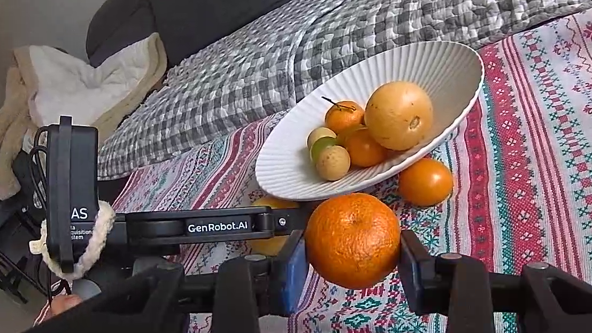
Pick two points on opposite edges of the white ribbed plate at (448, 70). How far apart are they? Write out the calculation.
Actual size: about 20.2 cm
Edges: (260, 185), (479, 58)
Size in the image = sqrt((479 - 260)^2 + (185 - 58)^2) = 253 px
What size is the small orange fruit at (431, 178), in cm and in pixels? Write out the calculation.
Actual size: about 3.6 cm
Edges: (403, 198), (448, 168)
Size in the image = sqrt((448 - 403)^2 + (198 - 168)^2) = 54 px
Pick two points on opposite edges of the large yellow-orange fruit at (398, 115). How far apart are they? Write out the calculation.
Actual size: about 4.8 cm
Edges: (375, 139), (423, 91)
Size in the image = sqrt((423 - 375)^2 + (139 - 91)^2) = 68 px
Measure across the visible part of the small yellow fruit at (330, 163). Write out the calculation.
Actual size: about 2.6 cm
Edges: (316, 167), (350, 159)
Size in the image = sqrt((350 - 316)^2 + (167 - 159)^2) = 35 px
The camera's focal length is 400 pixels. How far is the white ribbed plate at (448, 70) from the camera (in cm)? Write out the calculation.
Distance from the camera = focal length * actual size / size in the image = 400 * 20.2 / 253 = 31.9 cm
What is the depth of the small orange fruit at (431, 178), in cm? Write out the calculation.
Distance from the camera = focal length * actual size / size in the image = 400 * 3.6 / 54 = 26.7 cm
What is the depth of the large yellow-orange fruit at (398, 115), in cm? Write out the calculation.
Distance from the camera = focal length * actual size / size in the image = 400 * 4.8 / 68 = 28.2 cm
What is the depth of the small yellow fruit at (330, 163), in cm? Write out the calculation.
Distance from the camera = focal length * actual size / size in the image = 400 * 2.6 / 35 = 29.7 cm
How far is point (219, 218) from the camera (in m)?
0.221
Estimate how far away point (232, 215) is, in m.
0.225
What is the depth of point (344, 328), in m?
0.212
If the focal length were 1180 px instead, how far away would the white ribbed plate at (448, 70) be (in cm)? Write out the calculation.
Distance from the camera = focal length * actual size / size in the image = 1180 * 20.2 / 253 = 94.2 cm
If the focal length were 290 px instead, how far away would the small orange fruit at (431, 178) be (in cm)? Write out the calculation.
Distance from the camera = focal length * actual size / size in the image = 290 * 3.6 / 54 = 19.3 cm
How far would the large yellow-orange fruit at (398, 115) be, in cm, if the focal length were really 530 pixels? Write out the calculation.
Distance from the camera = focal length * actual size / size in the image = 530 * 4.8 / 68 = 37.4 cm
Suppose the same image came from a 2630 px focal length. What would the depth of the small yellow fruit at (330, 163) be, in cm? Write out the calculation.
Distance from the camera = focal length * actual size / size in the image = 2630 * 2.6 / 35 = 195.4 cm
